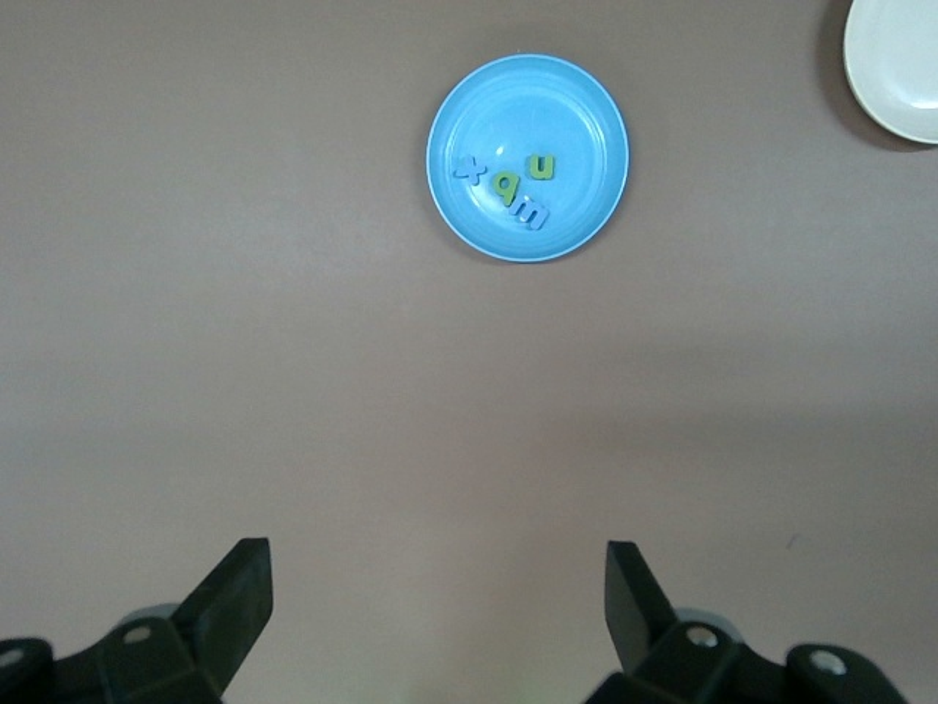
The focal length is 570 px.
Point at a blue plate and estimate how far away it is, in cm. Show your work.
Pixel: (528, 96)
Endpoints: (527, 55), (527, 261)
Span in the image = 261 − 55 = 206 px
Physical span ≈ 20.0 cm
Distance = focal length × physical span / span in the image = 570 × 20.0 / 206 = 55.3 cm
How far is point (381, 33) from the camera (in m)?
0.57
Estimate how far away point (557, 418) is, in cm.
62.2
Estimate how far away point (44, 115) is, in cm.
60.5
